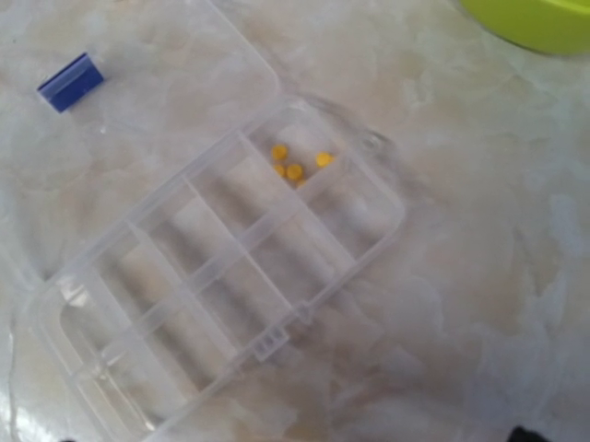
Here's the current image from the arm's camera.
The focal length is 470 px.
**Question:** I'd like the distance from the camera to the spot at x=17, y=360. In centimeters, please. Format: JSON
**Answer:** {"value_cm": 17}

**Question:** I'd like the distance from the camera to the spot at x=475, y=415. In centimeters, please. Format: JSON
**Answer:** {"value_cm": 15}

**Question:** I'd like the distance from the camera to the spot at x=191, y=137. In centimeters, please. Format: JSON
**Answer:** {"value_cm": 19}

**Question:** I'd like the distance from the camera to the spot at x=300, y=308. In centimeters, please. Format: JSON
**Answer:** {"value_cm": 16}

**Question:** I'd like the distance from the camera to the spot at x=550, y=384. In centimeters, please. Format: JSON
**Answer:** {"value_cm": 15}

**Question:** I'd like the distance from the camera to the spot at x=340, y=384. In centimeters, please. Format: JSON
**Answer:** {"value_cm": 16}

